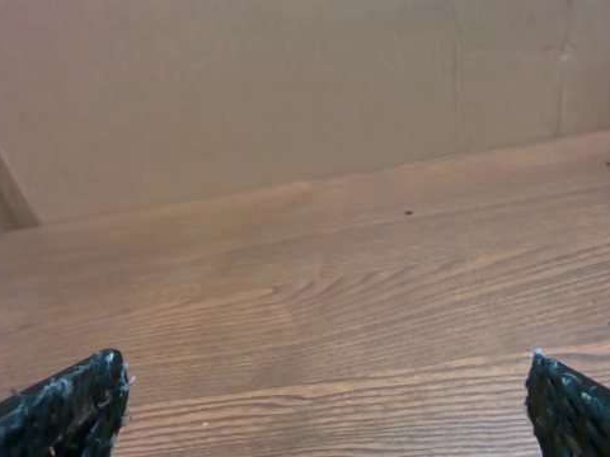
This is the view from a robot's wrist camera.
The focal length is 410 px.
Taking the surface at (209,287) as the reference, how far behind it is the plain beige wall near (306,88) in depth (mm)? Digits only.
130
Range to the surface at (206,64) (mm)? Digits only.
559
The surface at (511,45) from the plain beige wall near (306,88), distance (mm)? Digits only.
277
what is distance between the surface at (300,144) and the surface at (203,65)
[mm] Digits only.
165
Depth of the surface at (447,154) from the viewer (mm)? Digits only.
597
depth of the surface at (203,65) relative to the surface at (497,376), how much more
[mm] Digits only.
293
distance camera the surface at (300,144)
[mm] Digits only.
603
